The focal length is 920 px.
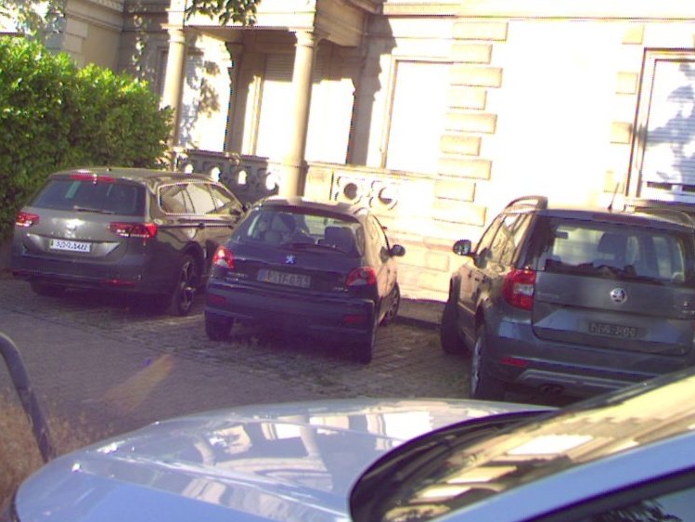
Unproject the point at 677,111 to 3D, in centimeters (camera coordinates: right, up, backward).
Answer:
(426, 186, -1192)

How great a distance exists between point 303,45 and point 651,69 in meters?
5.21

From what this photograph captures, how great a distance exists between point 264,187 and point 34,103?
4.64 meters

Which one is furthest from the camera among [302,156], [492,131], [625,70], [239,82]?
[239,82]

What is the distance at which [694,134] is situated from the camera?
11.8 metres

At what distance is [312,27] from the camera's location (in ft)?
46.1

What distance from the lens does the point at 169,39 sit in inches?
699

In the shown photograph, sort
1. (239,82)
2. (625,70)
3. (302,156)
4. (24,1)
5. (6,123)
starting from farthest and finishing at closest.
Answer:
(239,82), (302,156), (625,70), (6,123), (24,1)

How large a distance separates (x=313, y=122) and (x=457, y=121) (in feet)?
12.8

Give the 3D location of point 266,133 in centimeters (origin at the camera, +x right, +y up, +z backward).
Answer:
(-148, 226, -1673)

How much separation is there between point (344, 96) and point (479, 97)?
338 cm

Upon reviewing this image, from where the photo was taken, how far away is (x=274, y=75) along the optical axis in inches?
657

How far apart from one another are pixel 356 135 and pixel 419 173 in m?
1.31

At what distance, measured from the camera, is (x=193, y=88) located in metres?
17.6

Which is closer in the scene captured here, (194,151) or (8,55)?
(8,55)

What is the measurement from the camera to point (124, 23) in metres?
18.3

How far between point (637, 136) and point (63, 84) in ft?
24.5

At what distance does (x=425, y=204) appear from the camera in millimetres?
13495

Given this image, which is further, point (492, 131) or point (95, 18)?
point (95, 18)

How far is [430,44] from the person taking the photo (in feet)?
49.2

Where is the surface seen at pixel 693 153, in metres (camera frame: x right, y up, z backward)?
(4.41, 1.33, -11.82)

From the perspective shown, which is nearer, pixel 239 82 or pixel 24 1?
pixel 24 1

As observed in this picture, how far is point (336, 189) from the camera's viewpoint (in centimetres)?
1429
